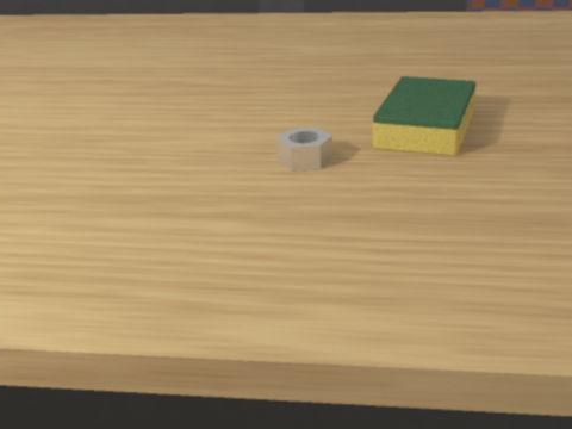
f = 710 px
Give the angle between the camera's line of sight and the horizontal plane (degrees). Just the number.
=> 29
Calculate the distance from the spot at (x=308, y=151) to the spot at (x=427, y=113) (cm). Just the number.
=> 10.4
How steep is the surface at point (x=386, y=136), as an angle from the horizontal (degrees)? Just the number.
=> 90
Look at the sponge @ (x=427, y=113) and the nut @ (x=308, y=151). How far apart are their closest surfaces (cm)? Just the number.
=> 3.8
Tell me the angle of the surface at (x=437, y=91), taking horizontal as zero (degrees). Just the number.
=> 0
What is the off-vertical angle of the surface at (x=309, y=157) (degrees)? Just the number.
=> 0
